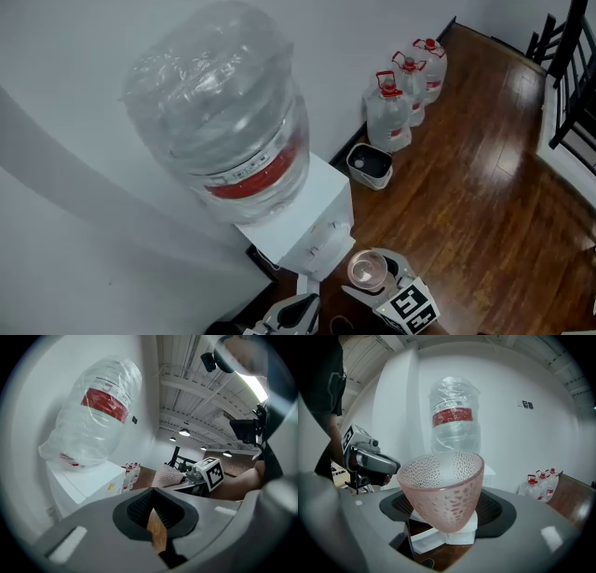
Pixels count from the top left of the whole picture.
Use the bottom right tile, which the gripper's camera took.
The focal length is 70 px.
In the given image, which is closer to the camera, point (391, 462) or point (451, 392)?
point (391, 462)

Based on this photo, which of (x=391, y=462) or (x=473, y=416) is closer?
(x=391, y=462)

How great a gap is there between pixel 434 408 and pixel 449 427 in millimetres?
132

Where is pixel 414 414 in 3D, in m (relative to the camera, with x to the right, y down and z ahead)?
(-0.325, -0.383, 0.608)

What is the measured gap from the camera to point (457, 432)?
0.289 meters

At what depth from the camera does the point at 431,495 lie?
39 mm

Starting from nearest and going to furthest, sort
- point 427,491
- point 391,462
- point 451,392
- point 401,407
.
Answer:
point 427,491
point 391,462
point 451,392
point 401,407

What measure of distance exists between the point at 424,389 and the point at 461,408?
0.803 metres

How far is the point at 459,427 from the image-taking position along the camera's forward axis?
0.281 m

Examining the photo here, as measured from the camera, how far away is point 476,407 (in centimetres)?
28.9

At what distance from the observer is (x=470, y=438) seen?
296 millimetres

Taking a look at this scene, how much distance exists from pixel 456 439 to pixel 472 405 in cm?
17.5

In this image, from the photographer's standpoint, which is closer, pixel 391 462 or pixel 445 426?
pixel 391 462

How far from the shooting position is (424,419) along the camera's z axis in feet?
2.364

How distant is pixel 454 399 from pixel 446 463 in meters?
0.294

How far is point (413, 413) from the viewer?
59.8 cm

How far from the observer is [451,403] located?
26.5 centimetres

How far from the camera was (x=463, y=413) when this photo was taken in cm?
26.8

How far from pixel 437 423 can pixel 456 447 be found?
0.475 feet

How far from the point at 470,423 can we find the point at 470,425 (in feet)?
0.034

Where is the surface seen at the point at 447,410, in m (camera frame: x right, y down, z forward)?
(0.001, -0.184, 0.277)

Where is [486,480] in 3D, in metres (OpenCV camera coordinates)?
(0.165, 0.116, 0.259)

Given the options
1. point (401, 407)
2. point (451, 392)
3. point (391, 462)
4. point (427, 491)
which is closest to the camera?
point (427, 491)
